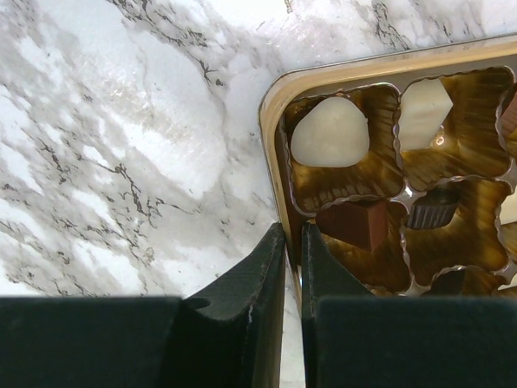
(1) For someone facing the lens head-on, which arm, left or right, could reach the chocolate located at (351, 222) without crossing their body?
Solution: left
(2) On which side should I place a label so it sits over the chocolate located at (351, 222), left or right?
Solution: right
